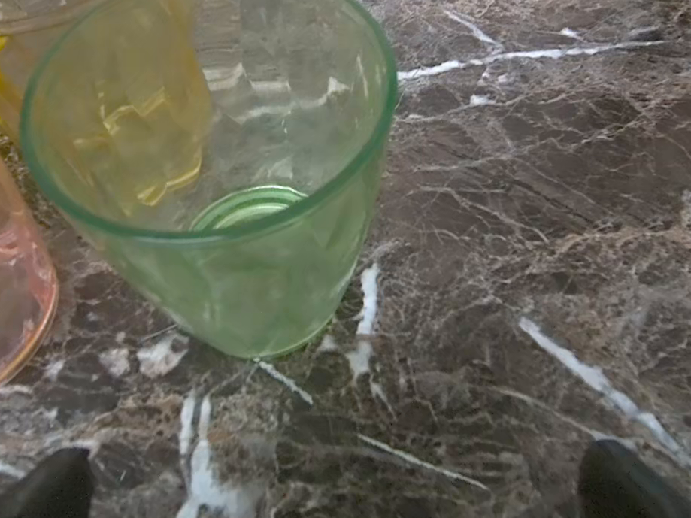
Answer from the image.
Of the point at (546, 71) and the point at (422, 194), which has the smaller depth?
The point at (422, 194).
Of the point at (141, 359) and the point at (49, 89), which has the smaller depth?
The point at (49, 89).
Of the point at (584, 59) and the point at (457, 271), which has the smaller depth?
The point at (457, 271).
